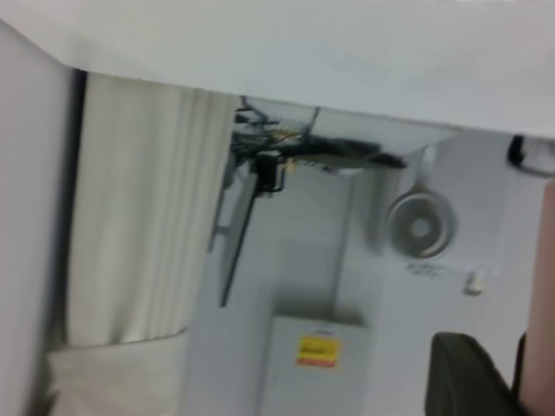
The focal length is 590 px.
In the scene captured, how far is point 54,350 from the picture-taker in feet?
2.358

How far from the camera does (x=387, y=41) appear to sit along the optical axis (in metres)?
0.404

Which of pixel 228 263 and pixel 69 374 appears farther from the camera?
pixel 228 263

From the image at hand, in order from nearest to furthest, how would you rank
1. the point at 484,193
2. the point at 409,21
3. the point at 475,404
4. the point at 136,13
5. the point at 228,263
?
the point at 475,404
the point at 409,21
the point at 136,13
the point at 228,263
the point at 484,193

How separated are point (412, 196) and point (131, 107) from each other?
6.604 ft

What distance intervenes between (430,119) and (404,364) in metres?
2.602

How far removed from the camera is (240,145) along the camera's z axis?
1846mm

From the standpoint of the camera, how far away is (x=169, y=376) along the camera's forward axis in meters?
0.750

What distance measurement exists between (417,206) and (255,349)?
1112mm

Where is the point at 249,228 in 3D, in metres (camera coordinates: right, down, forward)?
(-0.144, 0.104, 3.008)

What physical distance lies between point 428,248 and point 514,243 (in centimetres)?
66.9

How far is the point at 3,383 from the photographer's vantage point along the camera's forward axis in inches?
24.97

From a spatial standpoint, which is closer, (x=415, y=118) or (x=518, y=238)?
(x=415, y=118)

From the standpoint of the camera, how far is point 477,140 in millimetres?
2788

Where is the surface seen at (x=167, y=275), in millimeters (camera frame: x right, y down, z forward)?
(-142, 87, 752)

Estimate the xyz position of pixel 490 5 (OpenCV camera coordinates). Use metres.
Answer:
(0.114, -0.109, 0.323)

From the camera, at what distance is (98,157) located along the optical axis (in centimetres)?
69.9

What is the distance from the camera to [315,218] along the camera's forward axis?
3022 millimetres

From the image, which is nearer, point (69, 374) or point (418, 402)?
point (69, 374)

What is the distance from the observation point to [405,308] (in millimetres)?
3031

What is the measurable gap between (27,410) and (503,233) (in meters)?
2.557

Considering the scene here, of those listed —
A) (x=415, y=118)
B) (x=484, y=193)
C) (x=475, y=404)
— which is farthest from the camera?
(x=484, y=193)

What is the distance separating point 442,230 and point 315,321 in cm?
78.5
